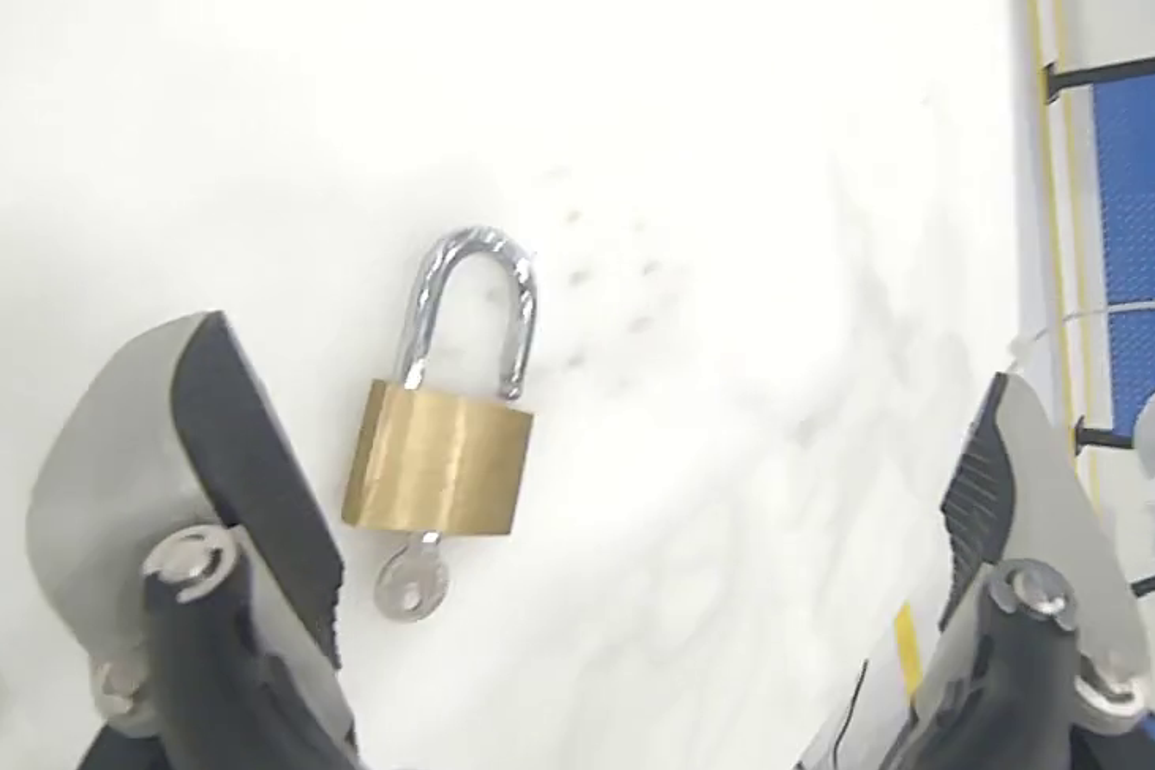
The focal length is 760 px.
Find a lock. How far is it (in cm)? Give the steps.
Position in the image: (435, 471)
Opposite edges: (406, 619), (486, 226)
Span in pixels = √((486 - 406)² + (619 - 226)²) = 401 px
Physical span ≈ 10.3 cm
Depth = focal length · physical span / span in pixels = 760 · 10.3 / 401 = 19.5 cm
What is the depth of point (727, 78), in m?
0.270
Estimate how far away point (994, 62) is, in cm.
47.9
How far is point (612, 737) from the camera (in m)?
0.260
